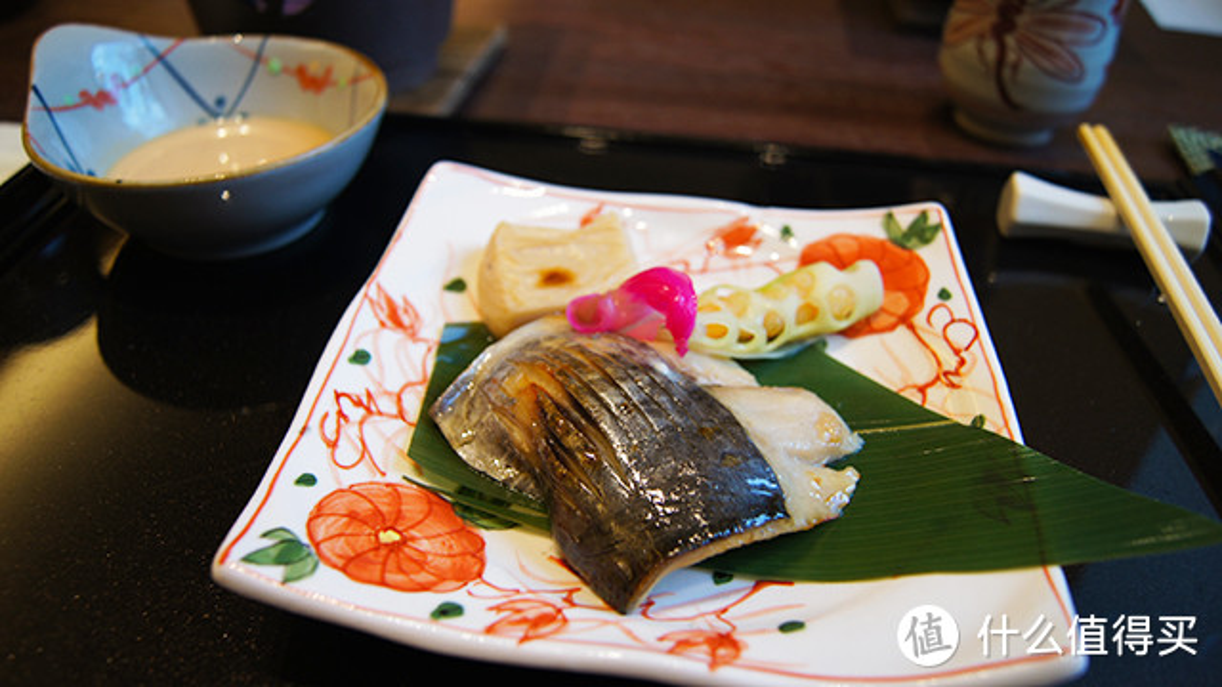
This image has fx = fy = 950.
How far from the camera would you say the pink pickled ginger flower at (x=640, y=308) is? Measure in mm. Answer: Its depth is about 258 mm.
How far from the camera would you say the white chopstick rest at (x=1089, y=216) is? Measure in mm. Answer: Its depth is about 329 mm.
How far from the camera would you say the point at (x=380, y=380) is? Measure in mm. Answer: Its depth is about 254 mm.
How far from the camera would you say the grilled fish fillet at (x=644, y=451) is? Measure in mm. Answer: Its depth is about 218 mm.
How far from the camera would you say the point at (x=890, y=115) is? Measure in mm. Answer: Its depth is about 435 mm.
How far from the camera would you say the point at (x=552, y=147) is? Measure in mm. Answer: Its depth is about 380 mm.
